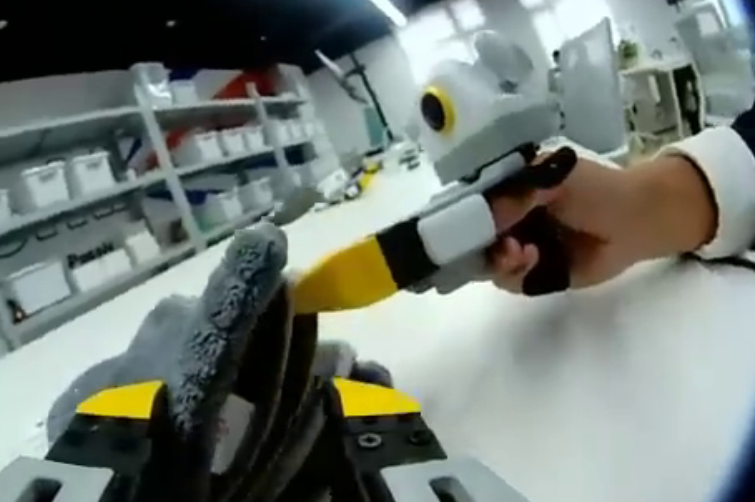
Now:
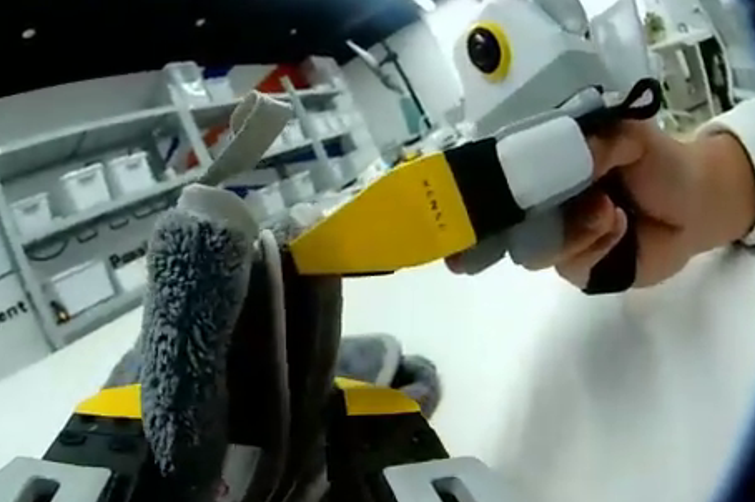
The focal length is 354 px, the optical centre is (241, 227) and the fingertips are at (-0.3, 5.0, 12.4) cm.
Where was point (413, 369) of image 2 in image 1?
[369, 374]
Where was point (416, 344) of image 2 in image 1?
[365, 350]
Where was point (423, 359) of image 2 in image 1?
[377, 365]
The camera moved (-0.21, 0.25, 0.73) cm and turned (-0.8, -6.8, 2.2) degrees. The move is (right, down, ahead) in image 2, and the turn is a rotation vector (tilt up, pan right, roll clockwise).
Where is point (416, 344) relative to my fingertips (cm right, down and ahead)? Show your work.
Same point in image 1: (365, 350)
Lens distortion: too large to triangulate
Depth ≈ 21.7 cm
Right of the camera ≈ 12.3 cm
Down from the camera ≈ 8.3 cm
From the fingertips = (right, down, depth) − fingertips = (12.3, 8.3, 21.7) − (-0.3, 5.0, 12.4) = (12.6, 3.3, 9.3) cm
Between the fingers? no
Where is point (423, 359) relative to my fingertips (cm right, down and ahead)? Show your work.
Same point in image 1: (377, 365)
Lens distortion: too large to triangulate
Depth ≈ 17.0 cm
Right of the camera ≈ 10.3 cm
Down from the camera ≈ 7.5 cm
From the fingertips = (right, down, depth) − fingertips = (10.3, 7.5, 17.0) − (-0.3, 5.0, 12.4) = (10.6, 2.5, 4.6) cm
Between the fingers? no
